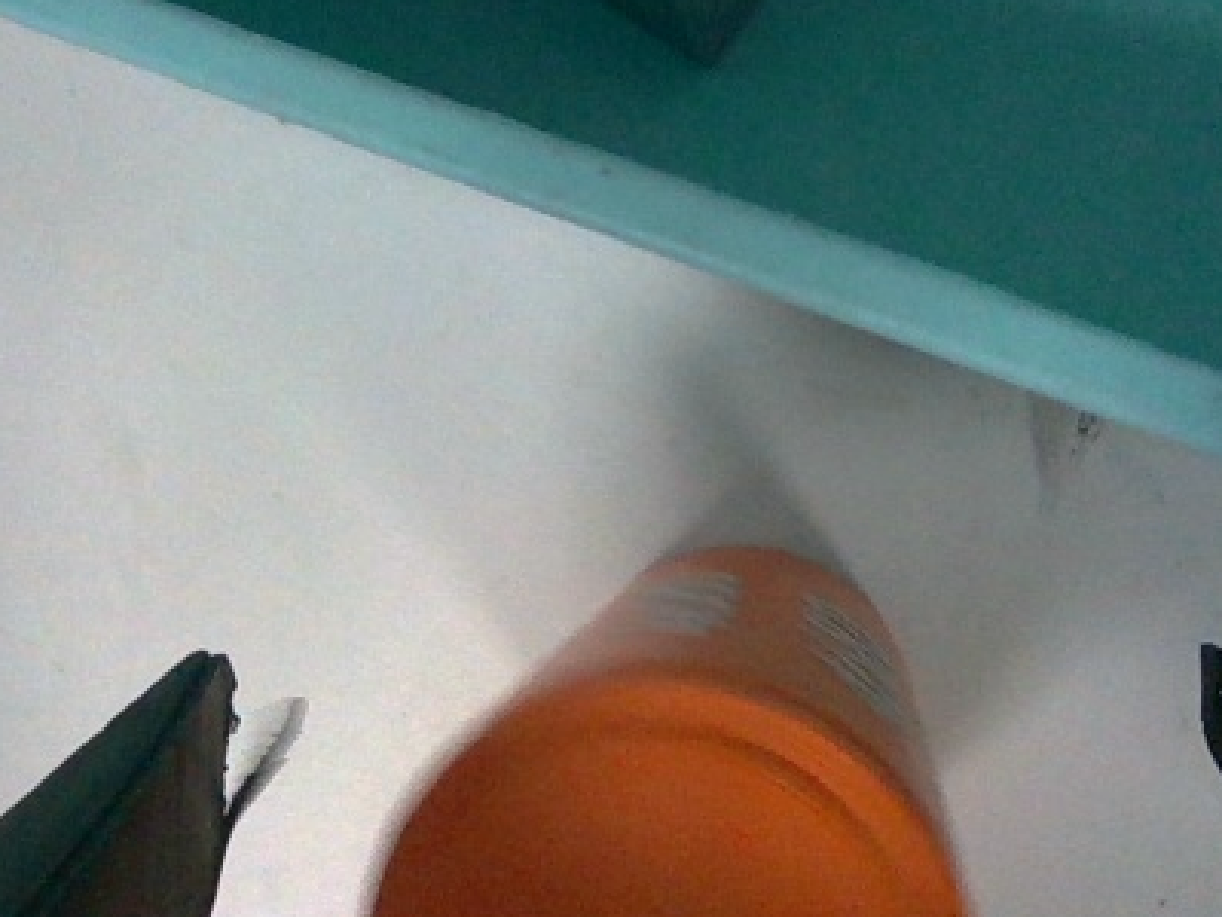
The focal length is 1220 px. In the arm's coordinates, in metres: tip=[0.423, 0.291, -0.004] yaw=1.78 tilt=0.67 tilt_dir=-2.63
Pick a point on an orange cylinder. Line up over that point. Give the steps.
Orange cylinder: at (676, 894)
Going straight down, the gripper lands at: (675, 663)
Offset right in the picture ≈ 0.002 m
Offset up in the picture ≈ -0.015 m
Picture right, in the arm's axes = (cos(yaw), sin(yaw)) = (cos(1.78), sin(1.78)) = (-0.208, 0.978)
Picture up, in the arm's axes = (-sin(yaw), cos(yaw)) = (-0.978, -0.208)
Move = offset right × picture right + offset up × picture up = 0.002 × (-0.208, 0.978) + (-0.015) × (-0.978, -0.208) = (0.014, 0.005) m
Goal = tip + move = (0.423, 0.291) + (0.014, 0.005) = (0.437, 0.296) m
Distance to move = √(0.014² + 0.005²) = 0.015 m
Lined up to begin with (within 0.02 m)? 0.015 < 0.02, so yes
